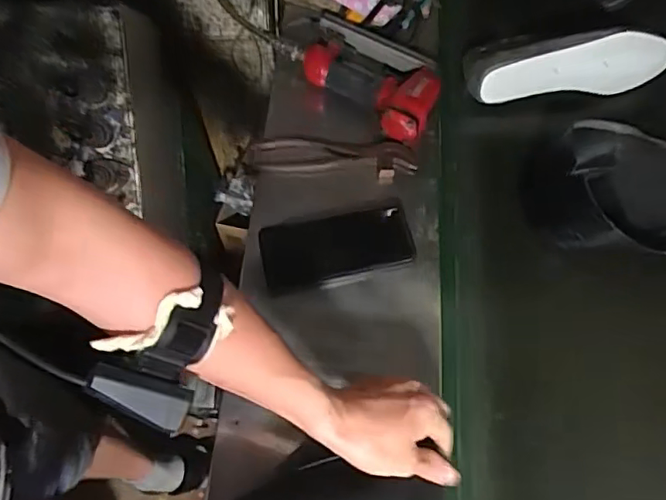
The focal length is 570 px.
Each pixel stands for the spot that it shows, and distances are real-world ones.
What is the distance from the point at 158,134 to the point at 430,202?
0.590 m

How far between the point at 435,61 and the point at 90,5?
493 millimetres

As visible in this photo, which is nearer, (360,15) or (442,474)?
(442,474)

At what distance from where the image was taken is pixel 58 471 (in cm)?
72.9

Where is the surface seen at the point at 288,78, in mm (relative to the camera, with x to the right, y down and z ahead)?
(-62, -237, 788)

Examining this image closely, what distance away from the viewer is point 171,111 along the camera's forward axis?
1.014 meters

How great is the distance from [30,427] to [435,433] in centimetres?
44.6

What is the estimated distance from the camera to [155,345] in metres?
0.374

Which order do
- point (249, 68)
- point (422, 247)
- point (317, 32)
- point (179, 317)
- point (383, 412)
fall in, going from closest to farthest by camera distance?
1. point (179, 317)
2. point (383, 412)
3. point (422, 247)
4. point (317, 32)
5. point (249, 68)

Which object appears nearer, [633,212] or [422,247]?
[422,247]

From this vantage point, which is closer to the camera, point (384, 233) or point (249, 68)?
point (384, 233)

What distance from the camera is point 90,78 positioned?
0.834m

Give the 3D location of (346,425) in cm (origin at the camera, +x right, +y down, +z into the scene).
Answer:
(1.0, 13.5, 43.8)

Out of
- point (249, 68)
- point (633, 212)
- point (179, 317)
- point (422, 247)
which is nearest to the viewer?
point (179, 317)

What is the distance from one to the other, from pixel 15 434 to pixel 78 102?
482 millimetres

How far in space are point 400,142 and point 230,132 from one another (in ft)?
2.514

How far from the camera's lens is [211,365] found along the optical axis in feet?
1.378

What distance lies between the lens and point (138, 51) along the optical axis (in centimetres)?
90.9

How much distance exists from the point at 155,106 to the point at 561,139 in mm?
679

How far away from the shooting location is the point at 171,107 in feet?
3.303

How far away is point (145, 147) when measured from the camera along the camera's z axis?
1.040 m

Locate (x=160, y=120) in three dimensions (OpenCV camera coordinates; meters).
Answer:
(-0.308, -0.231, 1.020)

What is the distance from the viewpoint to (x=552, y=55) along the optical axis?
0.708 meters
